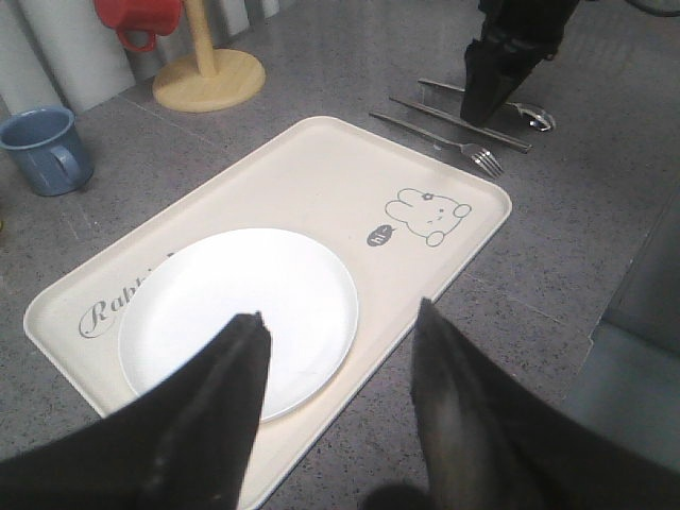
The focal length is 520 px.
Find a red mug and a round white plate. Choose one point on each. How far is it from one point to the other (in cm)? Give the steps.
Red mug: at (152, 16), depth ≈ 58.0 cm
Round white plate: at (277, 273), depth ≈ 45.1 cm
Offset in the image plane ≈ 31.4 cm
Depth offset = 58.0 − 45.1 = 12.9 cm
Total distance = √(offset in the image plane² + depth offset²) = √(31.4² + 12.9²) = 33.9 cm
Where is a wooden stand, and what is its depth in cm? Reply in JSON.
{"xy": [210, 80], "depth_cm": 69.3}
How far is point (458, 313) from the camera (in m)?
0.419
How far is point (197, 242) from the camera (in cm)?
45.8
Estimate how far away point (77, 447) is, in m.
0.066
